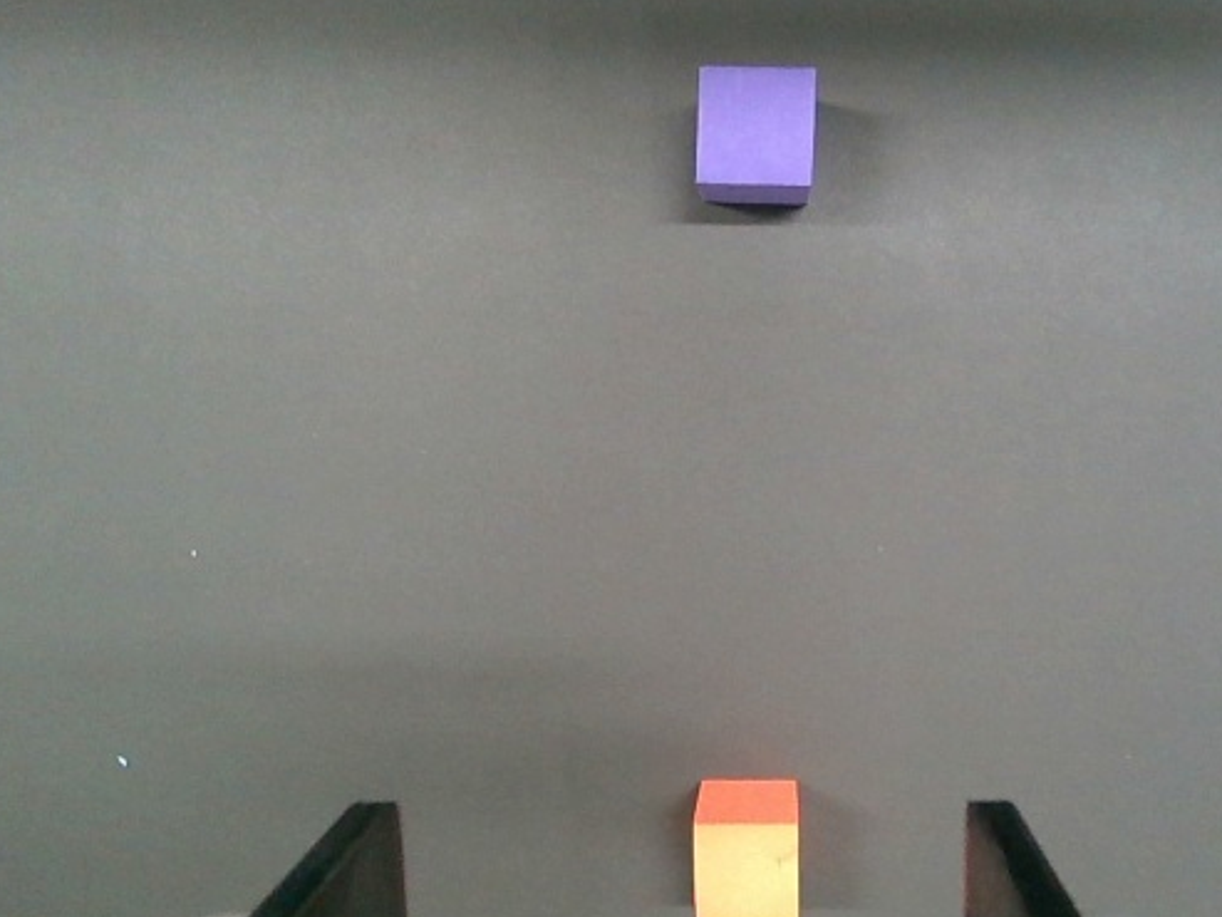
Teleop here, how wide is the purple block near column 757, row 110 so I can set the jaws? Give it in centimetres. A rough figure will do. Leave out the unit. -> 6
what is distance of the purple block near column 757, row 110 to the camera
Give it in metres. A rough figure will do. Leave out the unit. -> 0.50
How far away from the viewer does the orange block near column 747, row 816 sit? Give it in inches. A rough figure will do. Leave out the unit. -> 22
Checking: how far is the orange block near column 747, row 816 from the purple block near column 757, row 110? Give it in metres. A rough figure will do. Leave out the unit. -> 0.40
